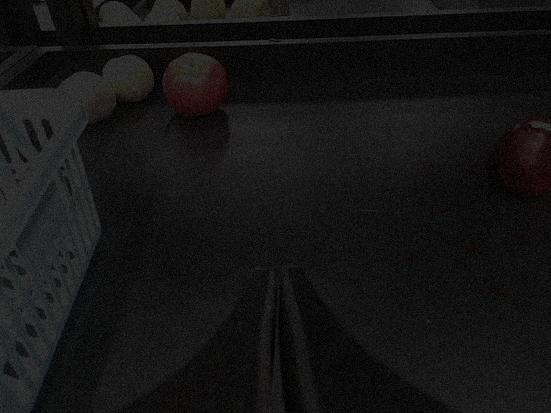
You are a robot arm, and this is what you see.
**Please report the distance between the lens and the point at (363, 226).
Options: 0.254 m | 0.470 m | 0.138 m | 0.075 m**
0.470 m

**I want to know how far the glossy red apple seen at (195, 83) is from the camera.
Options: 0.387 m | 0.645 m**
0.645 m

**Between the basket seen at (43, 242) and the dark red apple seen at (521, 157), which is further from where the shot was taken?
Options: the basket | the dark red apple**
the dark red apple

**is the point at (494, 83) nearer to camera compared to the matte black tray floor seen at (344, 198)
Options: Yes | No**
No

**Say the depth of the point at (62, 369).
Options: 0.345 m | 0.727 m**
0.345 m

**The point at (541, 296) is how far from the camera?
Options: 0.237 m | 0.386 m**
0.386 m

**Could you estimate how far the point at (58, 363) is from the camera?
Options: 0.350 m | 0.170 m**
0.350 m

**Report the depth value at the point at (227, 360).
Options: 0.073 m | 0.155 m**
0.073 m

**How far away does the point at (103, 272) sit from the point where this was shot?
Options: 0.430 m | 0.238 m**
0.430 m

